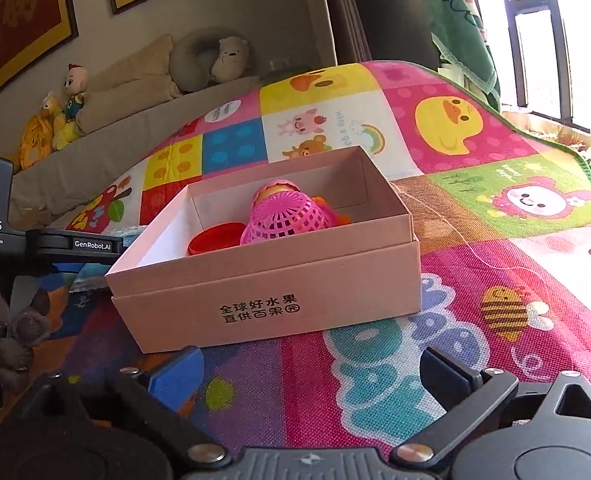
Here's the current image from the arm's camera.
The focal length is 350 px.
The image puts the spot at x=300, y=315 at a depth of 21.4 cm.
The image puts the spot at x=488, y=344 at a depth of 17.4 cm.
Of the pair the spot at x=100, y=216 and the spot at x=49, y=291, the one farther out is the spot at x=100, y=216.
